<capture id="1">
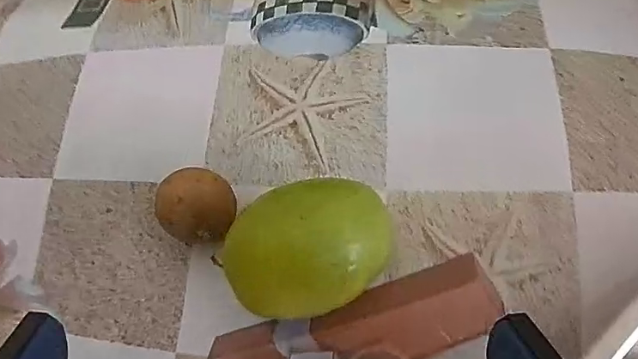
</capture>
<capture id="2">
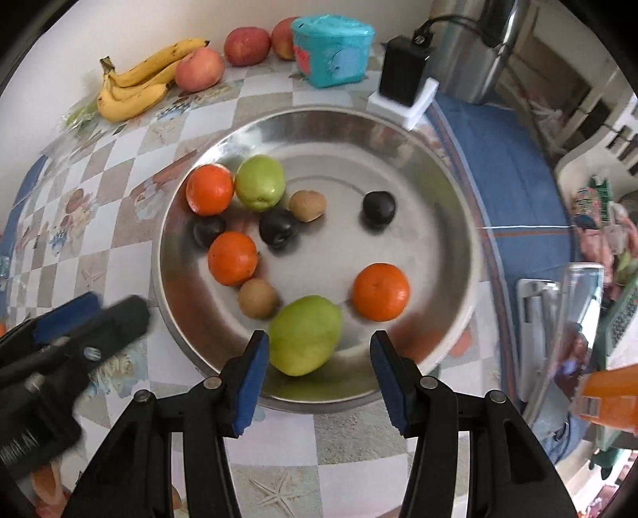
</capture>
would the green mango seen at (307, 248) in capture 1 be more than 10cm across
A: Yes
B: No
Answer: B: No
